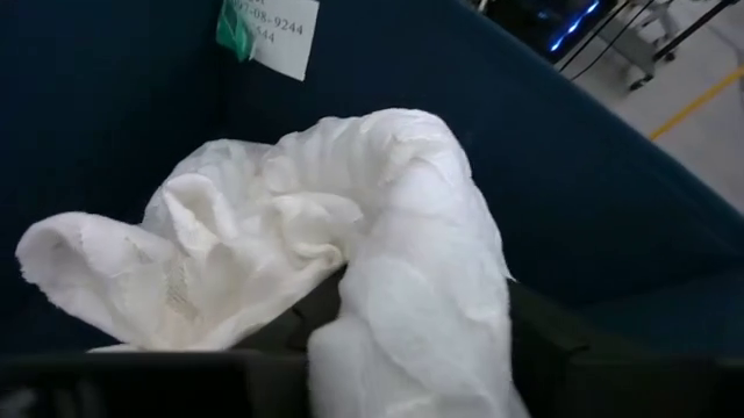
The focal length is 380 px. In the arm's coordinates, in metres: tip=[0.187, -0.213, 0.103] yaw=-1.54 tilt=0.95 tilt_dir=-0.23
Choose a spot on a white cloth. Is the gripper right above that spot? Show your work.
White cloth: at (395, 233)
Where the gripper would land: (409, 275)
Offset right in the image ≈ -0.018 m
Offset up in the image ≈ -0.005 m (measured in the arm's xy plane; from this camera angle, the point appears above the landing spot)
Image right, in the arm's axes = (cos(yaw), sin(yaw)) = (cos(-1.54), sin(-1.54)) = (0.031, -1.000)
Image up, in the arm's axes = (-sin(yaw), cos(yaw)) = (1.000, 0.031)
Move = offset right × image right + offset up × image up = -0.018 × (0.031, -1.000) + (-0.005) × (1.000, 0.031) = (-0.006, 0.018) m
New position = tip + move = (0.187, -0.213) + (-0.006, 0.018) = (0.181, -0.195) m
Distance to move = √((-0.006)² + 0.018²) = 0.019 m
Lined up (within 0.02 m)? 0.019 < 0.02, so yes
